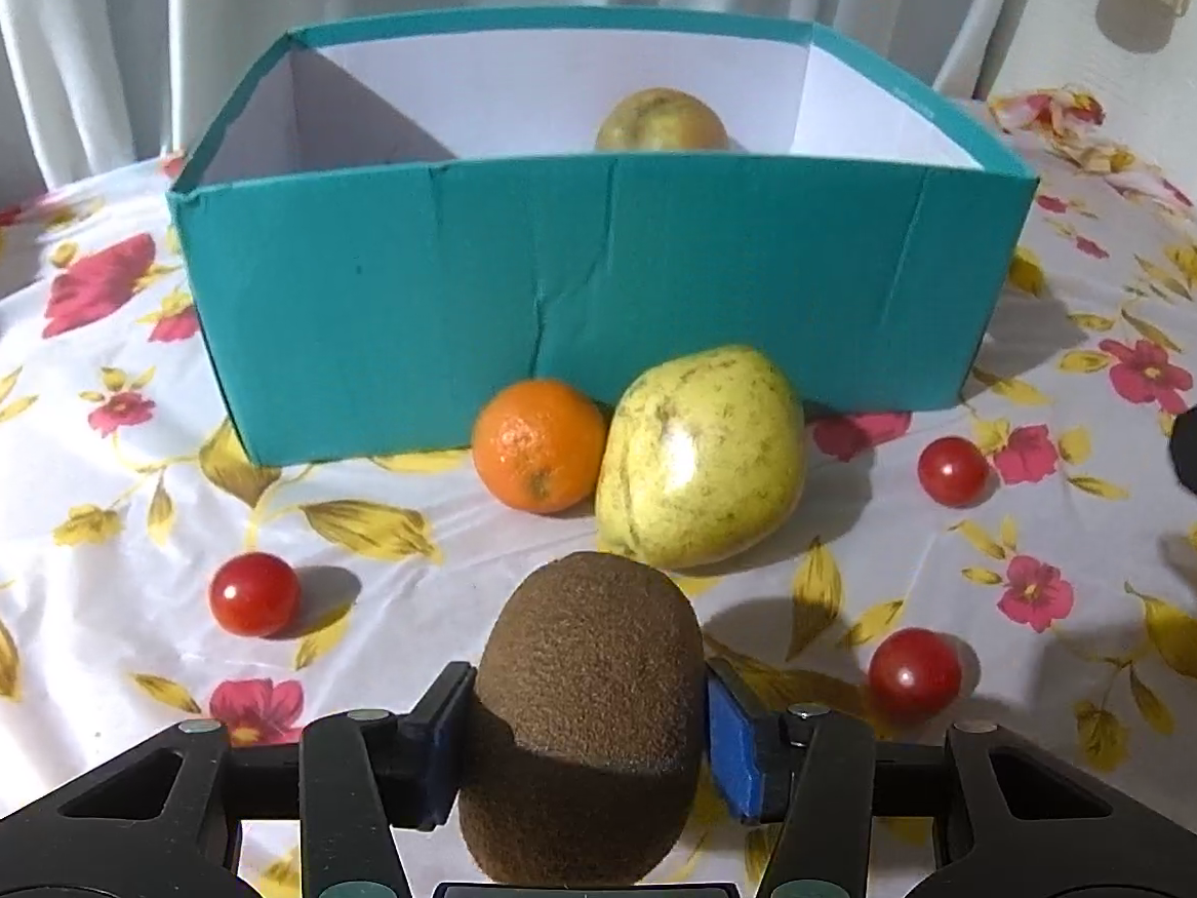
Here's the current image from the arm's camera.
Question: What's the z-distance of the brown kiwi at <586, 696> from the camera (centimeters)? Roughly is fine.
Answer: About 12 cm

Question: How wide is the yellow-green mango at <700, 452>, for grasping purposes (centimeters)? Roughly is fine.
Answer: About 6 cm

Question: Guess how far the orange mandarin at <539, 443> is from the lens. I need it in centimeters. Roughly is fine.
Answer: About 23 cm

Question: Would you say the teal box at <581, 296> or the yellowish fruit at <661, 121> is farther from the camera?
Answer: The yellowish fruit

